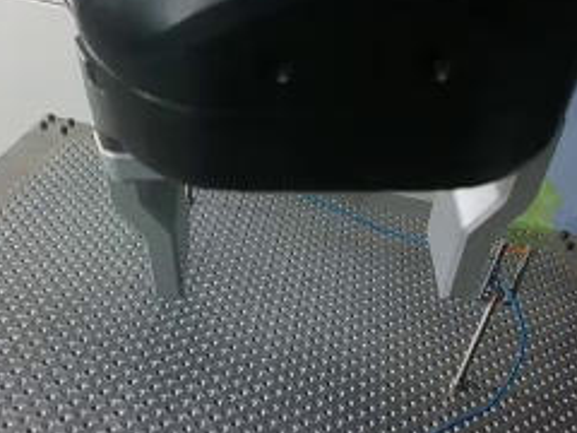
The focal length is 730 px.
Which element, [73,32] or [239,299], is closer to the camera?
[239,299]

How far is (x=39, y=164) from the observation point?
0.951 meters

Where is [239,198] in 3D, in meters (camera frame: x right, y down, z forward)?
(-0.066, -0.024, 0.983)

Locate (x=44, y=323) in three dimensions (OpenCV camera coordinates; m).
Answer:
(-0.235, 0.103, 0.689)

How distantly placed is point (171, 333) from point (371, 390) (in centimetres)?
20.4

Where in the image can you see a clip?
(486, 318)

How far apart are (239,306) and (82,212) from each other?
0.240 meters

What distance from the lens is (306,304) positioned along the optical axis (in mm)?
804

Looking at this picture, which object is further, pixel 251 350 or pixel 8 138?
pixel 8 138

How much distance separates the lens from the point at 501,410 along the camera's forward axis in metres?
0.718

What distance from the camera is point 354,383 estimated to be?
0.707m

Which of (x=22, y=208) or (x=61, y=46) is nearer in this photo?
(x=22, y=208)

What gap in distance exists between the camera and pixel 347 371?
0.721 m

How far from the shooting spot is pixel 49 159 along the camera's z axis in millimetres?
970

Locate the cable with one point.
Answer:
(460, 419)

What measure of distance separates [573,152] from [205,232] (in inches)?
29.81

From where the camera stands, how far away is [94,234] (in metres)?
0.837

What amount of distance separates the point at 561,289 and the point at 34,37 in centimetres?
114.3

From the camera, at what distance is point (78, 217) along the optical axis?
2.822 ft
